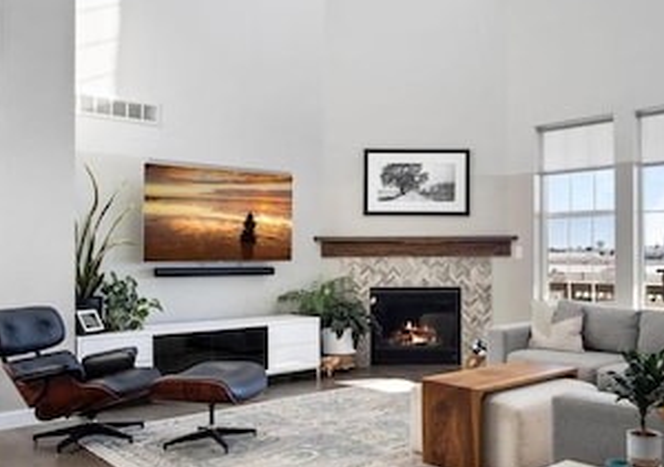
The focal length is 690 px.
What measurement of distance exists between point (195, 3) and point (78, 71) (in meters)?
1.38

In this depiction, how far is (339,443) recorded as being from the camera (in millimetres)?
4183

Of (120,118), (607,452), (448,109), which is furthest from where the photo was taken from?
(448,109)

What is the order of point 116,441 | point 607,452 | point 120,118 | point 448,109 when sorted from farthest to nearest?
point 448,109 > point 120,118 > point 116,441 > point 607,452

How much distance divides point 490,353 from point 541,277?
5.83 feet

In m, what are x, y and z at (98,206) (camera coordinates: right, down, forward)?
(-1.95, -0.20, 6.21)

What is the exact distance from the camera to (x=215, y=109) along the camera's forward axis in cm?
696

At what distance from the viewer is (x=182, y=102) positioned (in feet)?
22.2

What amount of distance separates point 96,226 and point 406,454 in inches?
140

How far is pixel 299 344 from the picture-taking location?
6.57 meters

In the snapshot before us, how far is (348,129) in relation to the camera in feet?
25.0

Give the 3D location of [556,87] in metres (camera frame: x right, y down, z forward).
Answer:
(2.31, -1.48, 6.93)

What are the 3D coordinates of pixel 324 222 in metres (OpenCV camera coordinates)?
(-0.05, -0.10, 7.53)

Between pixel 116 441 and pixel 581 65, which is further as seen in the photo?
pixel 581 65

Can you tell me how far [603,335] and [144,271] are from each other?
4.05 metres

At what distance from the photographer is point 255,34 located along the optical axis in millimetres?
7306

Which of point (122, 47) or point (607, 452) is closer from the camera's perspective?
point (607, 452)

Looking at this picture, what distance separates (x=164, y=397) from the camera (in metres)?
4.17

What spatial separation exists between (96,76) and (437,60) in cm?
344

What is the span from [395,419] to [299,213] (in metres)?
3.13

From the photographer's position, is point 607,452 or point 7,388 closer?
point 607,452

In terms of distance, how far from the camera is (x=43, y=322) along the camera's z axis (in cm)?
470

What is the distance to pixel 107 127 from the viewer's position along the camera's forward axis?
629 cm
